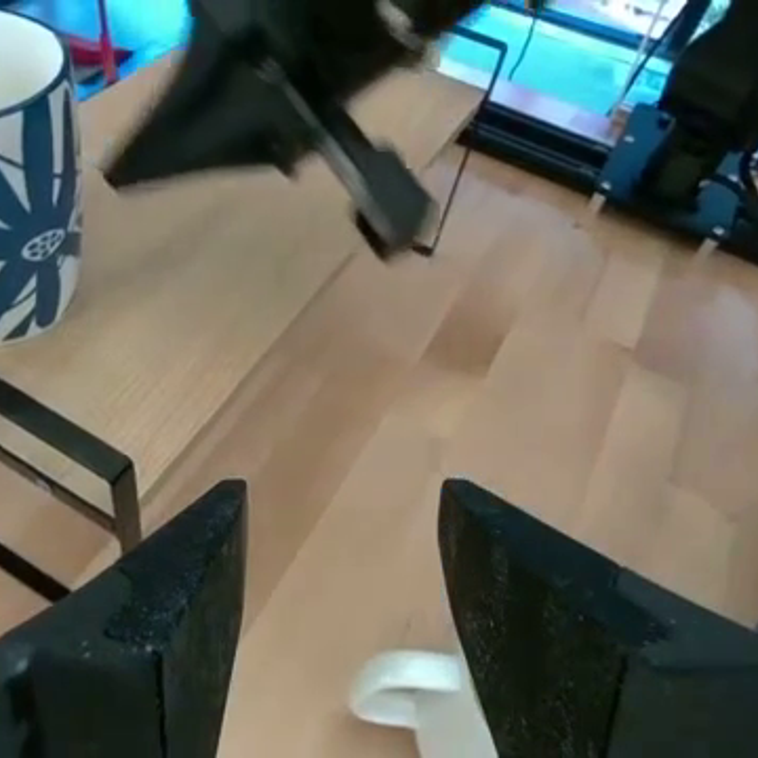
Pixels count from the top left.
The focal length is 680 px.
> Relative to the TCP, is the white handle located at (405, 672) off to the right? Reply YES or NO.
YES
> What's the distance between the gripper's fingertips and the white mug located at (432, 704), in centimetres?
24.3 cm
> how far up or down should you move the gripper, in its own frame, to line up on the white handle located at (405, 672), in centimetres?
down 15.9 cm
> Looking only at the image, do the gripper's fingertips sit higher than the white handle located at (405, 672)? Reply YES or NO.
YES
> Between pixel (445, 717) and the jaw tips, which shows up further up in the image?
the jaw tips
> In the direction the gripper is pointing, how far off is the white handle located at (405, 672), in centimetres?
13.5 cm
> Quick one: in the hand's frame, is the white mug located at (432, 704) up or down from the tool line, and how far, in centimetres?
down 18.6 cm
